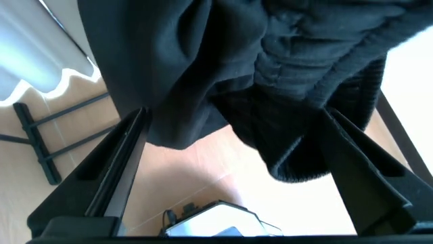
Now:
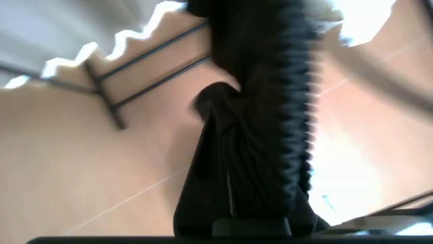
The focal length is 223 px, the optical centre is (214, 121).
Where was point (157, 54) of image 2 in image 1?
[108, 99]
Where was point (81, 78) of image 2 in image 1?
[11, 122]
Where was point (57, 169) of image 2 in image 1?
out of view
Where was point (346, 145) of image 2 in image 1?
[304, 197]
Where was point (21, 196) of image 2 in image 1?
out of view
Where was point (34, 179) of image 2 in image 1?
out of view
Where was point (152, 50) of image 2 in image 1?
[103, 94]
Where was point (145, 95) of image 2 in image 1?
[90, 143]
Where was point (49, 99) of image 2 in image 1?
out of view
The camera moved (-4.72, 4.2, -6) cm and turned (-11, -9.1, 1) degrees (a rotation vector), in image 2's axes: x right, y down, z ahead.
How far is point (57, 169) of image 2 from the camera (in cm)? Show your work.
In image 1: out of view, so can't triangulate
Estimated depth ≈ 113.9 cm
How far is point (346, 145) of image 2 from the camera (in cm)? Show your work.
In image 1: (304, 197)
Lens distortion: small
Corrected for the turn = (304, 197) rotated by (11, 9.1, -1) degrees = (344, 154)
Disparity in y = 154 - 145 = 9 px, too small to triangulate
Estimated depth ≈ 121.8 cm
